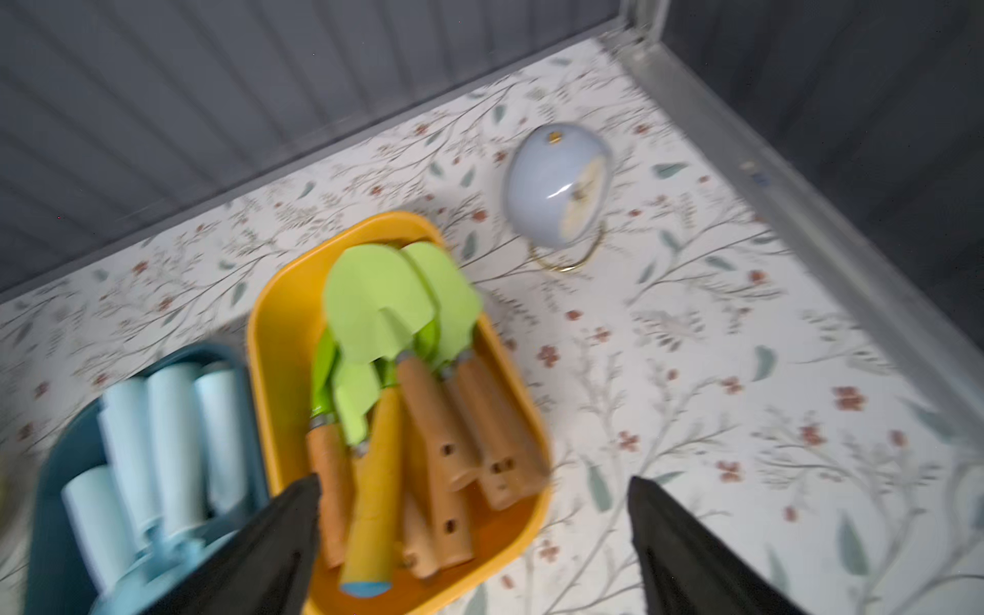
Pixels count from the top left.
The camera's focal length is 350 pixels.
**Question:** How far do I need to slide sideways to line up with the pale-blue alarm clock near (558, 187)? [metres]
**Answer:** right 0.055m

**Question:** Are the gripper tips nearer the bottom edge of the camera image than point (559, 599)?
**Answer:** no

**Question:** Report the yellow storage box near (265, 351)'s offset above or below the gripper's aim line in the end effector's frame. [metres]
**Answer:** down 0.061m

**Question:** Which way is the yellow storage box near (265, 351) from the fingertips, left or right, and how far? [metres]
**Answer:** left 0.163m

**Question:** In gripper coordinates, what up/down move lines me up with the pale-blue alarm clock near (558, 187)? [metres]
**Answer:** up 0.047m

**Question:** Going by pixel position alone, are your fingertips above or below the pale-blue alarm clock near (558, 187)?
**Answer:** below

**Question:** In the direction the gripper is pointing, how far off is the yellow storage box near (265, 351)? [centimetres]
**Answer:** 15.5cm

